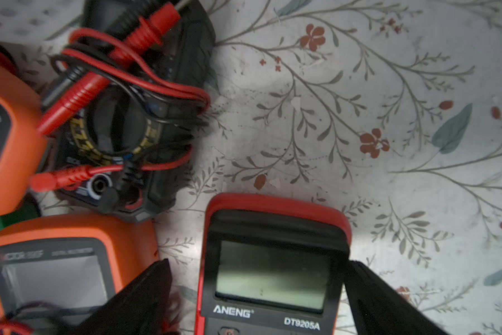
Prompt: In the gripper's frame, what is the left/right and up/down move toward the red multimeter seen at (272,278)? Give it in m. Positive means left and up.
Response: [-0.006, -0.014]

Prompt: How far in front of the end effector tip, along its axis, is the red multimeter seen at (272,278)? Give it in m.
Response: 0.006

